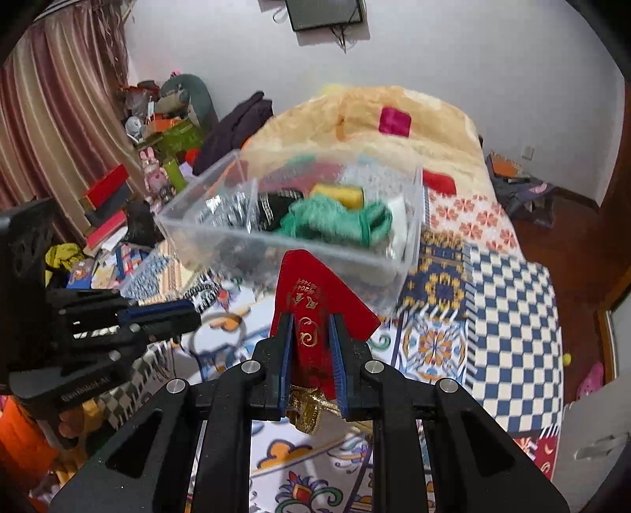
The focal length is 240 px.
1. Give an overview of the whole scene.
The scene is a cluttered bedroom with a patchwork-style bedspread, a striped curtain on the left and a pale wall behind. A clear bin filled with fabric and other small items sits on the bed. In the foreground, a black gripper holds a red fabric item with gold markings.
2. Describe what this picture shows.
A black gripper holds a red fabric item with gold markings above a colorful patterned bedspread, with a clear plastic bin of assorted items just behind it.
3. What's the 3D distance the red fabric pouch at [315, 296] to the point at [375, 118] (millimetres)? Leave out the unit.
615
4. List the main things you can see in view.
A black gripper, a red fabric item, a clear plastic bin, a patterned bedspread, a striped curtain, a pile of assorted items and a second black device on the left are in view.
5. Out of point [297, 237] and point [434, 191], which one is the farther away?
point [434, 191]
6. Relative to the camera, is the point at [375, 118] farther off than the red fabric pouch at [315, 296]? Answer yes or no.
yes
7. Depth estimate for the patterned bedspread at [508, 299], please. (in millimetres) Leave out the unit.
187
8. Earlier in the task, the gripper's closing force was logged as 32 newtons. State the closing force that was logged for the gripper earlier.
The logged closing force was 32 newtons.
